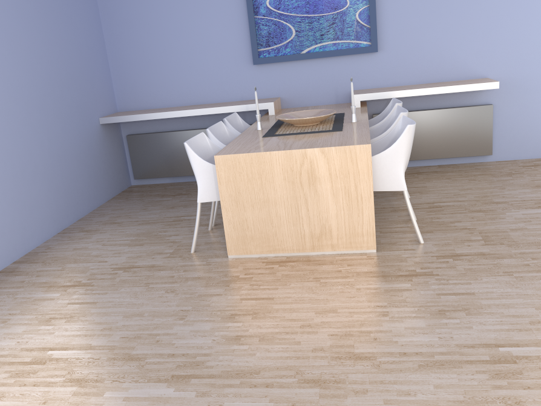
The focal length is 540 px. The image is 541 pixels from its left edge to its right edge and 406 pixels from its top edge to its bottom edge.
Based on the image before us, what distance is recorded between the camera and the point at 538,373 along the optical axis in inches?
83.8

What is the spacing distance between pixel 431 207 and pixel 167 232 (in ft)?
6.99

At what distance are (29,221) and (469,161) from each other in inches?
166

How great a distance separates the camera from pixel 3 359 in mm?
2678

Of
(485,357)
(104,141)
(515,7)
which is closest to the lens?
(485,357)

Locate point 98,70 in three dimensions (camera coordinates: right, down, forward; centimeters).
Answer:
(-178, -137, 559)

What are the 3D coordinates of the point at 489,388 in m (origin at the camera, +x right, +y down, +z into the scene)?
(0.85, 0.72, 2.07)

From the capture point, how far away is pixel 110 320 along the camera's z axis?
296cm

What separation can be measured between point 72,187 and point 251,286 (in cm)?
253

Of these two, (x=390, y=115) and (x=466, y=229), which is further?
(x=390, y=115)

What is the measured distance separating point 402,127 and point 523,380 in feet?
6.91

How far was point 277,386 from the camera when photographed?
223 centimetres

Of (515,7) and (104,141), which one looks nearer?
(515,7)

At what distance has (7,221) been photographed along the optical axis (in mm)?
4036

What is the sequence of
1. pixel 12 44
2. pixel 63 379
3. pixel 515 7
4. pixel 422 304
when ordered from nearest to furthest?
pixel 63 379 → pixel 422 304 → pixel 12 44 → pixel 515 7

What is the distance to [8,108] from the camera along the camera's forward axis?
413 cm

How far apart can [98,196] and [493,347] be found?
4164mm

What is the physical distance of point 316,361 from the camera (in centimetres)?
237

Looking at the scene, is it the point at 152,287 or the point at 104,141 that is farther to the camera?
the point at 104,141

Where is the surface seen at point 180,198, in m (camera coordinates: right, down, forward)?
(-0.90, -0.05, 5.40)

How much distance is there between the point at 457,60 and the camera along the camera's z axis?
527cm

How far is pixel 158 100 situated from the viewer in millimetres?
5858

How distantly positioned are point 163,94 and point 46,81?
4.65 feet
